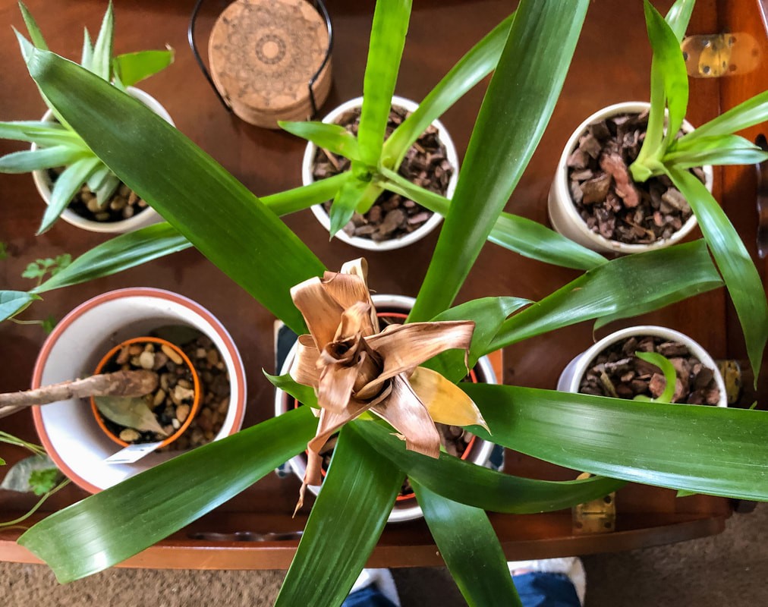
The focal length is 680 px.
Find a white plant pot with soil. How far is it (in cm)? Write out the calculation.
Location: (470, 454)
Edge pixels: (287, 356), (484, 463)
Size in the image = √((484 - 287)² + (463 - 356)²) = 224 px
True size ≈ 17.4 cm
Distance = focal length · true size / size in the image = 680 · 17.4 / 224 = 52.8 cm
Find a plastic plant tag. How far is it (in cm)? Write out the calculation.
Location: (132, 453)
Edge pixels: (105, 462), (162, 443)
Size in the image = √((162 - 105)² + (462 - 443)²) = 60 px
True size ≈ 4.7 cm
Distance = focal length · true size / size in the image = 680 · 4.7 / 60 = 53.3 cm
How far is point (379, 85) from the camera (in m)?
0.46
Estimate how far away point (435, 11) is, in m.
0.66
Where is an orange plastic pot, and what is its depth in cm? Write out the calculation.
Location: (185, 362)
Edge pixels: (101, 360), (196, 413)
Size in the image = √((196 - 101)² + (413 - 360)²) = 109 px
True size ≈ 9.3 cm
Distance = focal length · true size / size in the image = 680 · 9.3 / 109 = 58.0 cm
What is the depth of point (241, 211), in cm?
37.5
